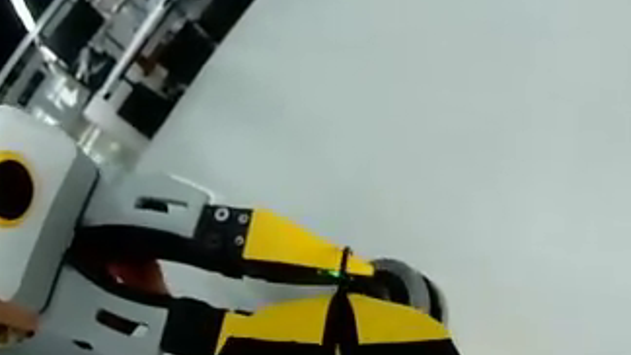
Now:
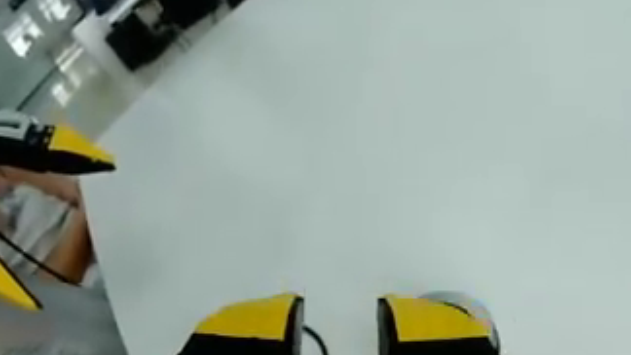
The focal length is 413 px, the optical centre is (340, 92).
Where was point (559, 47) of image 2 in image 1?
[489, 3]
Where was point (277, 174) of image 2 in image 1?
[257, 192]
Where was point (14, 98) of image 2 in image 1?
hidden
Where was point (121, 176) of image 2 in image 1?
hidden
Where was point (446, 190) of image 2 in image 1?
[396, 167]
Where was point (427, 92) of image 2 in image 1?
[374, 82]
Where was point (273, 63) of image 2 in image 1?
[248, 94]
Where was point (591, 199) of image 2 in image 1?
[531, 140]
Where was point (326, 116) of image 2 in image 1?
[292, 128]
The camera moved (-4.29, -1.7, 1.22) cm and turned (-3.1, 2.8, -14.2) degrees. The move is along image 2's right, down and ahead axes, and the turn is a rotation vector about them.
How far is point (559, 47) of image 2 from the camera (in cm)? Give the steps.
Same point in image 1: (489, 3)
Lens distortion: too large to triangulate
Depth ≈ 22.7 cm
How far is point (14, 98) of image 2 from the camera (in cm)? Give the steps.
Same point in image 1: hidden, so can't triangulate
Depth ≈ 361.6 cm
